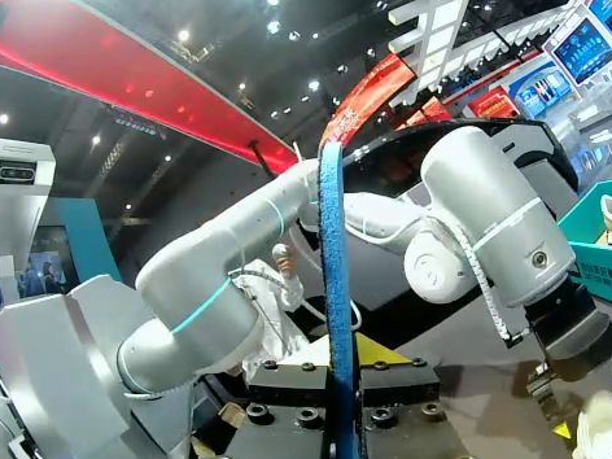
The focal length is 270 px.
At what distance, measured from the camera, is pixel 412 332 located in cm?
241.9

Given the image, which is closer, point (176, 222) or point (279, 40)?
point (279, 40)

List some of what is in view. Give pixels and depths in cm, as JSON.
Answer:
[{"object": "insole", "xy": [339, 367], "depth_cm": 8.3}]

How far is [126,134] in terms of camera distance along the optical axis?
453.6cm

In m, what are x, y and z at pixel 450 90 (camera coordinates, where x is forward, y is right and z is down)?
(5.968, 3.746, -3.829)

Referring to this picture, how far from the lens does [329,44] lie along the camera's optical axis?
522.8 cm

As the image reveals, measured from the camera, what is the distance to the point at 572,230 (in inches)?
18.45

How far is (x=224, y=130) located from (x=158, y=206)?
9.234ft

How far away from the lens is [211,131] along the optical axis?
5633mm

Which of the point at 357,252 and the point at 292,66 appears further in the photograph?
the point at 292,66

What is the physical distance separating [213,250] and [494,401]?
1.849 ft

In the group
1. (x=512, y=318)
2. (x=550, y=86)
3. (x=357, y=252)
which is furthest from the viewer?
(x=550, y=86)

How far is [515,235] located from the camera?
19.0 cm

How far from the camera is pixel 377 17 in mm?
4831

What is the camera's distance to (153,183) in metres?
6.057

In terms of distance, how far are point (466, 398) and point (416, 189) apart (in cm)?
219.7

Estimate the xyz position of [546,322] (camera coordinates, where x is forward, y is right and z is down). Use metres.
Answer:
(0.176, 0.226, 0.090)

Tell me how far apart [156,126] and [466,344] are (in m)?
6.068
